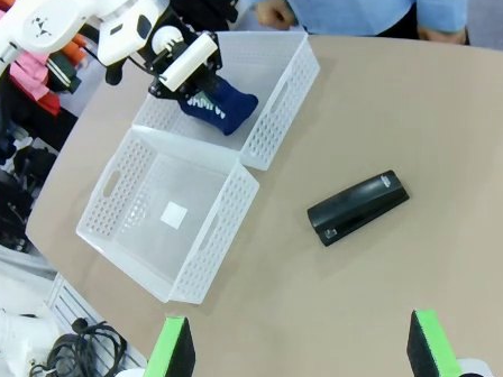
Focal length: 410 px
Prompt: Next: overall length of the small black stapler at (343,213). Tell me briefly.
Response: Best guess, 11 cm.

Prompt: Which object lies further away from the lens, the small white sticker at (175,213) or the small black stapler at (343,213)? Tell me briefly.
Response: The small white sticker is farther.

